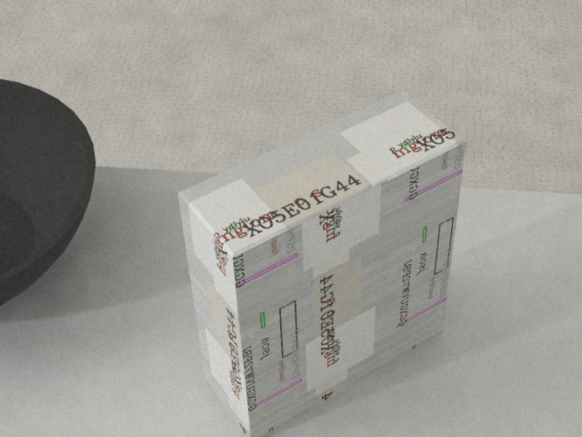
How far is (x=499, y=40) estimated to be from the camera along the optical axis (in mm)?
1666

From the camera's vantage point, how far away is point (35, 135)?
393 mm

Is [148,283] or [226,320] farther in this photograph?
[148,283]

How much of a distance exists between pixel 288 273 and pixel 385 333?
0.06 m

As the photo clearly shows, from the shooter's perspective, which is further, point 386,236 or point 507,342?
point 507,342

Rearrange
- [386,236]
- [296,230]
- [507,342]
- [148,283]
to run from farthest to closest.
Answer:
[148,283]
[507,342]
[386,236]
[296,230]

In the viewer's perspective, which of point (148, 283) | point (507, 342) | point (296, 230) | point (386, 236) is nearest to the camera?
point (296, 230)

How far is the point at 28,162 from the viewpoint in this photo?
0.40 metres

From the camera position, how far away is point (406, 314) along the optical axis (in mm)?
327

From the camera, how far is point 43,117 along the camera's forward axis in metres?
0.39

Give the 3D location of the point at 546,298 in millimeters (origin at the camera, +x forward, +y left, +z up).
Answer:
(359, -89, -28)

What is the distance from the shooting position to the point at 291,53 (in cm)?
165.8

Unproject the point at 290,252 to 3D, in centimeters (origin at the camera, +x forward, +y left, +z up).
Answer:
(27.2, 0.0, -0.9)

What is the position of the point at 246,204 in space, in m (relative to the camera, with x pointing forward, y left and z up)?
(0.272, 0.012, 0.004)

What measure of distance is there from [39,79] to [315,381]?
139.6 centimetres

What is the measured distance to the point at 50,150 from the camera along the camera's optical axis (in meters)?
0.39

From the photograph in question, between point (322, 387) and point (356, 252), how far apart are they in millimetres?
57

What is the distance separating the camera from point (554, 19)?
170.2cm

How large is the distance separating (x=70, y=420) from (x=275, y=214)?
11.1 cm

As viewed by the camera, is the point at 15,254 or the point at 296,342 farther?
the point at 15,254

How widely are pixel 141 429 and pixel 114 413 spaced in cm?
1.1

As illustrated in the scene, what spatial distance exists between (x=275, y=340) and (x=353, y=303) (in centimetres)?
2.8

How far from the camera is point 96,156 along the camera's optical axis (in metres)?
1.50
